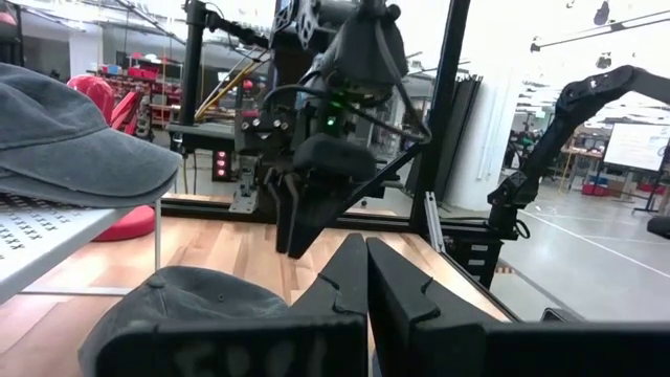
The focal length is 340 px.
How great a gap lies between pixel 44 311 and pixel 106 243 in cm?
19.8

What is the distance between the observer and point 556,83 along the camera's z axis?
172.12 inches

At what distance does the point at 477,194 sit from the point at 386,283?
14.960 feet

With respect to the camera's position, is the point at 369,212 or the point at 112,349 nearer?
the point at 112,349

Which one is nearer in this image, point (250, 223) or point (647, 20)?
point (250, 223)

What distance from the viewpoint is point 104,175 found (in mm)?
298

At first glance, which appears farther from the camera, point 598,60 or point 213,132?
point 598,60

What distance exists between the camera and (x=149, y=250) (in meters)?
0.560

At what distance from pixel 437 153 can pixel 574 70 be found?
4620 mm

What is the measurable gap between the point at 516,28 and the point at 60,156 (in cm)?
464.0

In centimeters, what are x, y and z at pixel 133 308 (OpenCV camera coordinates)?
(-18.0, 10.3, 29.6)

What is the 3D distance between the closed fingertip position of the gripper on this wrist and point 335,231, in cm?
69.0

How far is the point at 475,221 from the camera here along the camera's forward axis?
0.985 metres

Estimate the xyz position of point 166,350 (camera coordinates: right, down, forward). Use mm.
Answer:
(-18, 17, 36)

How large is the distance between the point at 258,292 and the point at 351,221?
0.462 metres

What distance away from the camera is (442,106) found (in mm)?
791

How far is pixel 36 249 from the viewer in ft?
0.691

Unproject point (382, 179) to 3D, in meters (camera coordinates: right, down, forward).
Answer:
(0.110, -0.030, 0.837)

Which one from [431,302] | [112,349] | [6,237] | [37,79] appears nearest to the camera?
[112,349]

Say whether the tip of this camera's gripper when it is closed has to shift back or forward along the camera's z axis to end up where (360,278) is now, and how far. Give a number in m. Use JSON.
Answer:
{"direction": "back", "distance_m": 0.034}

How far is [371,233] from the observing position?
2.714 feet

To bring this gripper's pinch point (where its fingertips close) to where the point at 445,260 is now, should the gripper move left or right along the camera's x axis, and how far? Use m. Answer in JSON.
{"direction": "right", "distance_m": 0.214}

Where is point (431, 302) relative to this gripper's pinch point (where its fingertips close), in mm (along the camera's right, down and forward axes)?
(8, 2, -45)

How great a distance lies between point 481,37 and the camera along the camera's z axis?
13.567 ft

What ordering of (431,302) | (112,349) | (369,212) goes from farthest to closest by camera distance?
1. (369,212)
2. (431,302)
3. (112,349)

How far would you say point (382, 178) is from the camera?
837 millimetres

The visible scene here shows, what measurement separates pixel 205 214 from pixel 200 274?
1.294 feet
